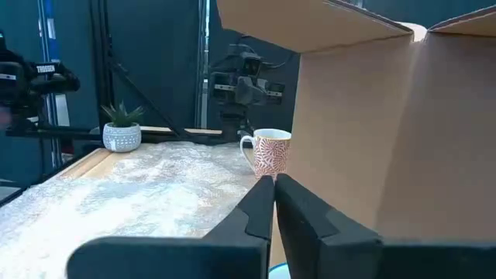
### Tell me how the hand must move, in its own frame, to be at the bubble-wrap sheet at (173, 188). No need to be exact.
left by 6 in, then down by 8 in, then forward by 14 in

